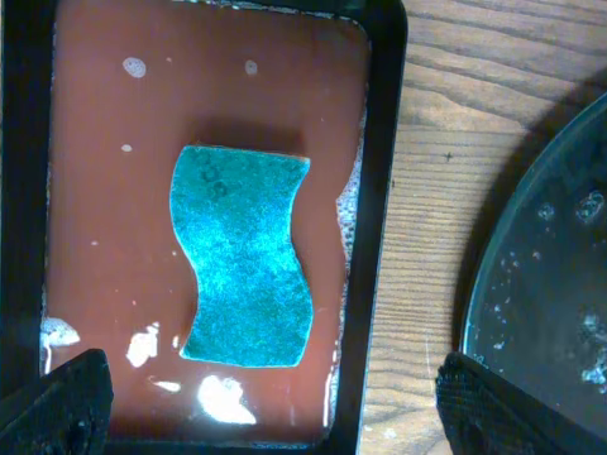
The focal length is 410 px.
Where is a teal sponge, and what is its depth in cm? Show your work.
Location: (244, 258)
Edge pixels: (238, 149), (244, 367)
Span in the image = √((244 − 238)² + (367 − 149)²) = 218 px
Real span ≈ 11.6 cm
Distance = focal length × real span ÷ span in the image = 410 × 11.6 ÷ 218 = 21.8 cm
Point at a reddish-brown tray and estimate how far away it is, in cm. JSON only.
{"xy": [84, 151], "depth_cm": 22.6}
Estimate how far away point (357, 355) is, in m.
0.234
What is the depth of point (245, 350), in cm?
22.1
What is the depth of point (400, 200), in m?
0.247
